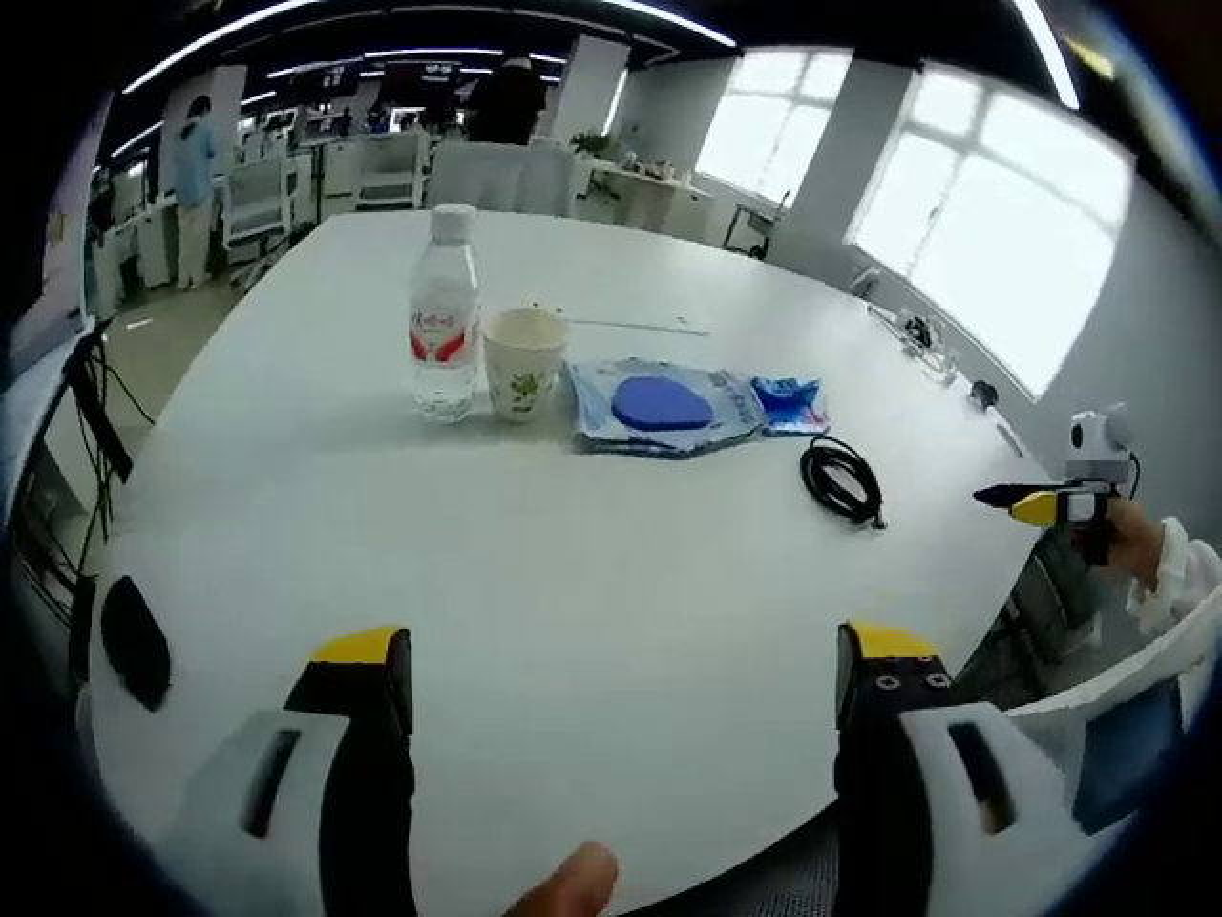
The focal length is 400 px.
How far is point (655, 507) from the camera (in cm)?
32.0
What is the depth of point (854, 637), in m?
0.091
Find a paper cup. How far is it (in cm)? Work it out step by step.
Position in the image: (531, 371)
Edges: (485, 364), (560, 364)
Span in pixels = 560 - 485 = 75 px
Physical span: about 6.0 cm
Distance = focal length * physical span / span in pixels = 400 * 6.0 / 75 = 32.0 cm
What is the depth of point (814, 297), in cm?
105.5
